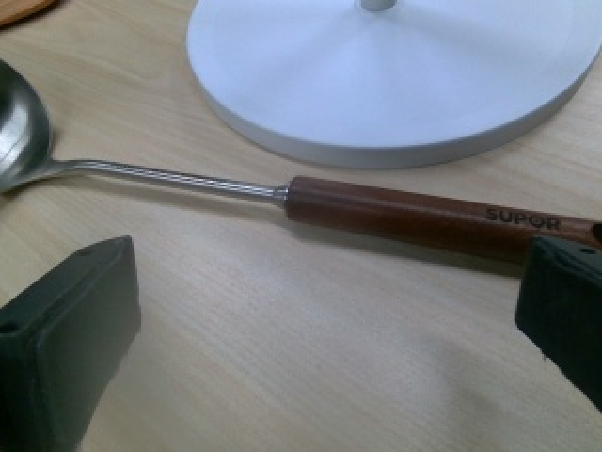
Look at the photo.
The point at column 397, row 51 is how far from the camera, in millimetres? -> ~191 mm
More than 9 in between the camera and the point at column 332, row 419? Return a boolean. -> False
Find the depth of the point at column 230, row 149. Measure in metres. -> ~0.186 m
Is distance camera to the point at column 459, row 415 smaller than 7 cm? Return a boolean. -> False
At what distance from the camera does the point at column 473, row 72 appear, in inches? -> ~7.0 in
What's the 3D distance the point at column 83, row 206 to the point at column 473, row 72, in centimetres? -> ~18.0 cm
